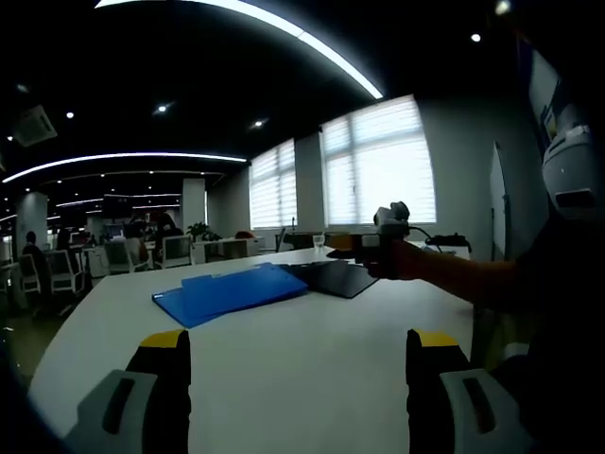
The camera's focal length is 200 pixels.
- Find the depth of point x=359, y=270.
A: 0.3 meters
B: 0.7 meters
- B
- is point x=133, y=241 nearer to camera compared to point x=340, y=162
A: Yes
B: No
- A
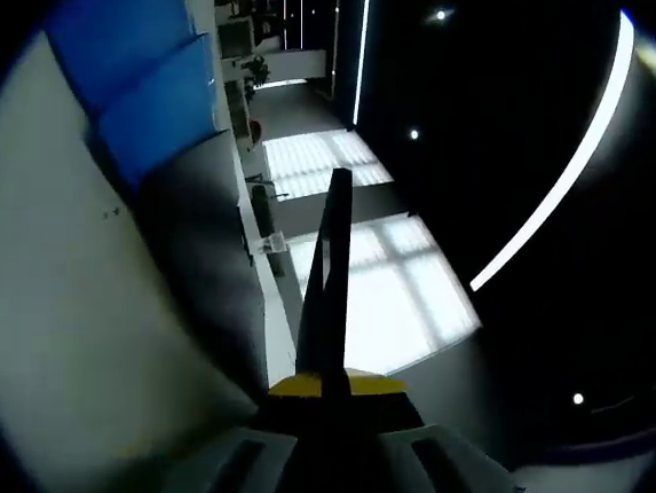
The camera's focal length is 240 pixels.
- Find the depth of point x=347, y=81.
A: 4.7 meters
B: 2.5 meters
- A
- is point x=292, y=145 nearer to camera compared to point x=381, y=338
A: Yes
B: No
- B
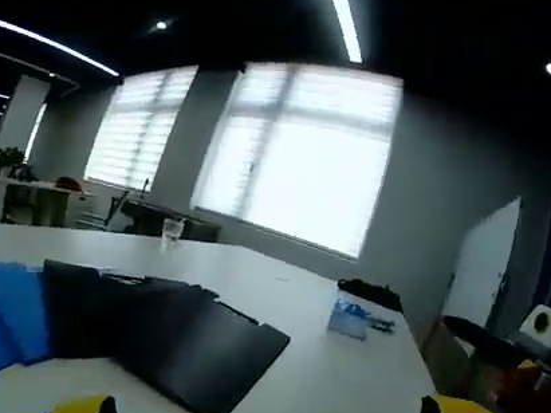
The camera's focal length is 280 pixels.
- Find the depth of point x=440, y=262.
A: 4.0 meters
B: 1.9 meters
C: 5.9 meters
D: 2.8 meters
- B
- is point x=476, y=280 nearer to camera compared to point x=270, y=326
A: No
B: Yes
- A
